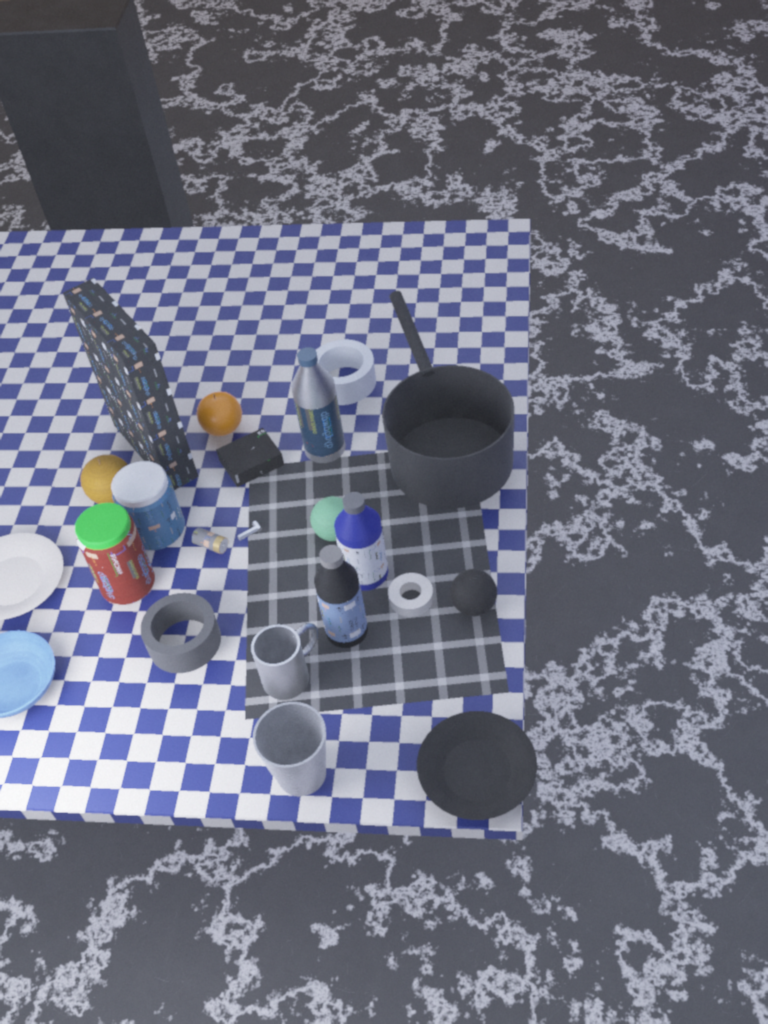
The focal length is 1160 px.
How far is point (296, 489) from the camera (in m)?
1.83
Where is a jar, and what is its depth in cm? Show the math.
Location: (114, 553)
Edge pixels: (93, 506), (137, 600)
Size in pixels = √((137 − 93)² + (600 − 506)²) = 104 px
True size ≈ 15.7 cm
Distance = focal length × true size ÷ size in pixels = 1160 × 15.7 ÷ 104 = 175.1 cm
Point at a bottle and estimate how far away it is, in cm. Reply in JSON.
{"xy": [362, 541], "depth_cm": 160.8}
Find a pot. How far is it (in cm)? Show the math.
Location: (447, 429)
Edge pixels: (386, 398), (513, 401)
Size in pixels = √((513 − 386)² + (401 − 398)²) = 127 px
True size ≈ 19.5 cm
Distance = focal length × true size ÷ size in pixels = 1160 × 19.5 ÷ 127 = 178.1 cm
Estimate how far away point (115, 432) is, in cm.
195.6
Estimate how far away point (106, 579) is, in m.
1.67
